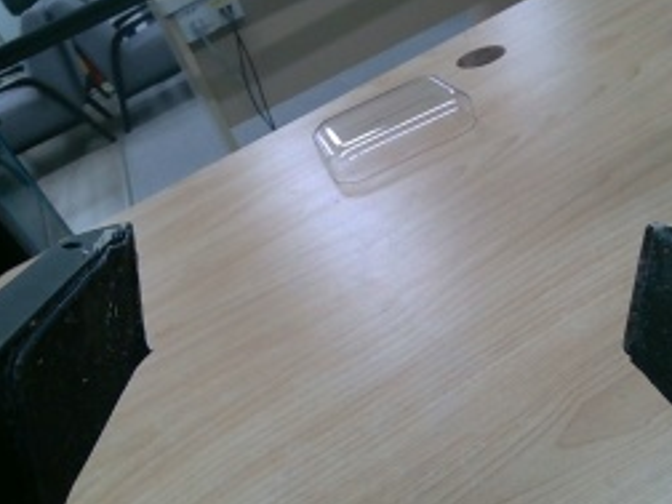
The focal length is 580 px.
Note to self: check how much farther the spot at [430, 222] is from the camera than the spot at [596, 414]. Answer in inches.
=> Approximately 5 inches.
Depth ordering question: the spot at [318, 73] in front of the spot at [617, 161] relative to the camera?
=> No.
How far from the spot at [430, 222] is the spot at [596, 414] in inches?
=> Approximately 7 inches.
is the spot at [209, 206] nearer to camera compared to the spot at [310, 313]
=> No.
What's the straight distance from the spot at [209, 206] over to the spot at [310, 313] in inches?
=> Approximately 8 inches.
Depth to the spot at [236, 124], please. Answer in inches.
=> Approximately 63 inches.
